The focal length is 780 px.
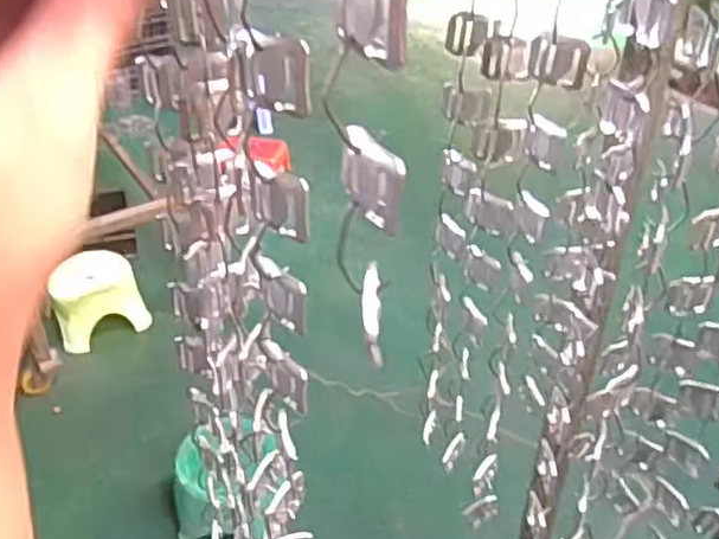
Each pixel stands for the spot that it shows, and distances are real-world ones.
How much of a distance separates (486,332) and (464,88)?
0.189 metres

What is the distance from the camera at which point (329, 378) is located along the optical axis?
1.984m

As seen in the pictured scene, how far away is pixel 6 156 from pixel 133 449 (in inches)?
71.11

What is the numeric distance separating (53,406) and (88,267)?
43.0 centimetres

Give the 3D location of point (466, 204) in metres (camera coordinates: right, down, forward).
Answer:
(0.076, -0.048, 0.571)

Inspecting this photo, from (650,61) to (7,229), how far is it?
0.464m

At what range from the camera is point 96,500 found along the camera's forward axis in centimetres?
166.3

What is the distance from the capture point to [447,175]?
58.4 centimetres

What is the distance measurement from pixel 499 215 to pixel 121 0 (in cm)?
40.3

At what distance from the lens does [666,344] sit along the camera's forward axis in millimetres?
586

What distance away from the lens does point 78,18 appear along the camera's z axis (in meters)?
0.174

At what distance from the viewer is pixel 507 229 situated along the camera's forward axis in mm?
549

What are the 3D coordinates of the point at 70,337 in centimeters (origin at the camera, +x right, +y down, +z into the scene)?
(-82.8, 19.0, 221.1)

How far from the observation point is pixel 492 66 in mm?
496

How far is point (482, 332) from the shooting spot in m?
0.611

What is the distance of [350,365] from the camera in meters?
1.990

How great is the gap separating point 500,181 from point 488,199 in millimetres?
17

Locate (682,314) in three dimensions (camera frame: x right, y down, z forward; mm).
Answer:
(227, 31, 568)
